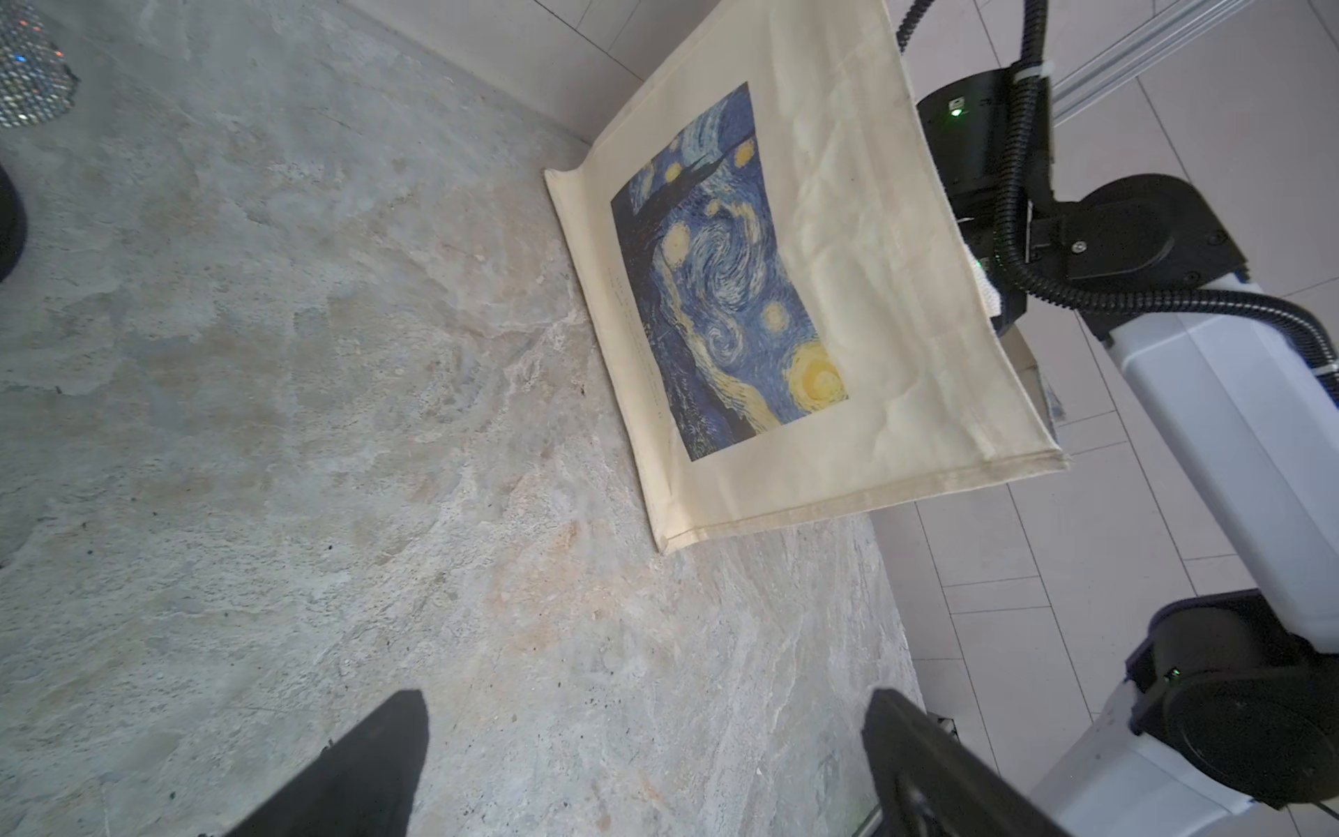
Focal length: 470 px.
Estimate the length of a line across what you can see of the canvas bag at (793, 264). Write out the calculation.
Physical span ~ 27.2 cm
Opposite edges: (594, 326), (953, 216)
Span in the image = sqrt((953 - 594)**2 + (326 - 216)**2) = 375 px
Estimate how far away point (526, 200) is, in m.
0.422
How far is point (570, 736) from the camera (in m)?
0.307
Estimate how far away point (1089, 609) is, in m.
0.582
